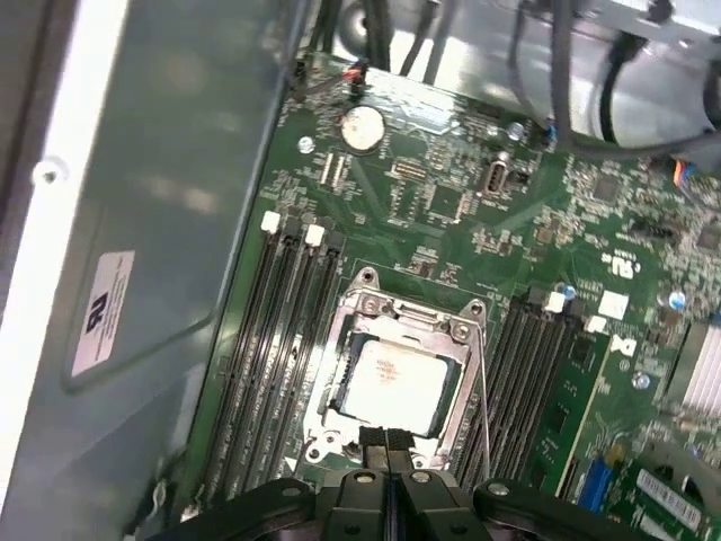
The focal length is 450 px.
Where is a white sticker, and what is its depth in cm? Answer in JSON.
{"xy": [106, 299], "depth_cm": 11.0}
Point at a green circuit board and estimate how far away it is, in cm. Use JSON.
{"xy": [602, 233], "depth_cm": 22.2}
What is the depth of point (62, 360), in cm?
9.8
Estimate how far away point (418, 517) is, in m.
0.096
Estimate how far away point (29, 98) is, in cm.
6.8
